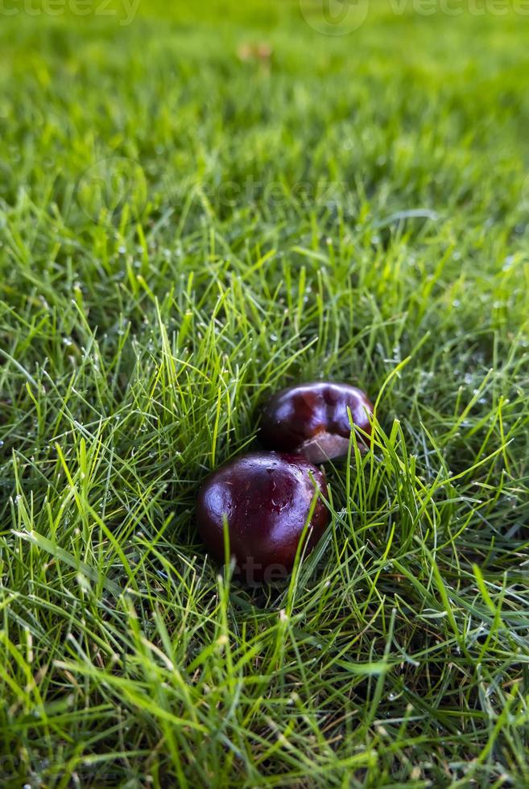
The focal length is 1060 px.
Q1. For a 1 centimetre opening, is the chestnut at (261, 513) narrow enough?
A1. no

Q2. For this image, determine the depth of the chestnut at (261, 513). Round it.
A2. roughly 25 centimetres

